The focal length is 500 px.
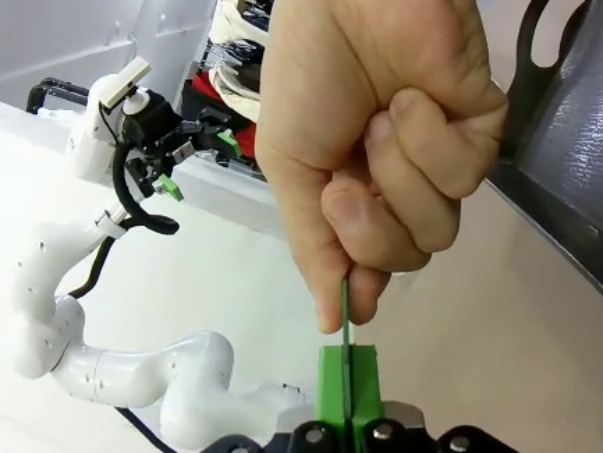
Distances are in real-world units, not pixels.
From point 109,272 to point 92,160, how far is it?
1.459 metres

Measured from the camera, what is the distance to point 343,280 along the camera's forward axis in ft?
0.633

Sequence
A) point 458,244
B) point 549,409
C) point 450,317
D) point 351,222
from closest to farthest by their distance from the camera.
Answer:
1. point 351,222
2. point 549,409
3. point 450,317
4. point 458,244

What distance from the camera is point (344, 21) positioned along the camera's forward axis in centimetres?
16.2

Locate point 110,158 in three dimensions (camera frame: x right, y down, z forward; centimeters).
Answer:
(-27.7, -9.9, 69.0)

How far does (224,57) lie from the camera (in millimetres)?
1840

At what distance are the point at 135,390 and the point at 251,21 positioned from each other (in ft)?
4.254

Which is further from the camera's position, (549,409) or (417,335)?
(417,335)

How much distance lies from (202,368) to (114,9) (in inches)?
129.13

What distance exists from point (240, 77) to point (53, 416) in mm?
2180

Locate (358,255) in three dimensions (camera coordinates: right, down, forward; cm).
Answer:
(2.1, 1.1, 18.2)

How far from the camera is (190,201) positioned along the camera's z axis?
76.85 inches

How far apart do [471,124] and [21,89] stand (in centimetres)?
297.8

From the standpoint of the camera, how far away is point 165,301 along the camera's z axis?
6.781 feet

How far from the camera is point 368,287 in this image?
194 millimetres

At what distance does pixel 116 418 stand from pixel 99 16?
8.556ft

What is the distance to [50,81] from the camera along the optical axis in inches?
81.31

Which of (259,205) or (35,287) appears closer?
(35,287)

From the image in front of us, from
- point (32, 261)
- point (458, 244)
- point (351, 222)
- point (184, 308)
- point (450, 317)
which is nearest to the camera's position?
point (351, 222)

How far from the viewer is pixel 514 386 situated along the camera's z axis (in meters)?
0.356

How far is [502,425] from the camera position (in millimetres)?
350

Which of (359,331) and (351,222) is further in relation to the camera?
(359,331)

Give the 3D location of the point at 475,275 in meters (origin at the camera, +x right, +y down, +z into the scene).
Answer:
(0.177, 0.050, 0.490)
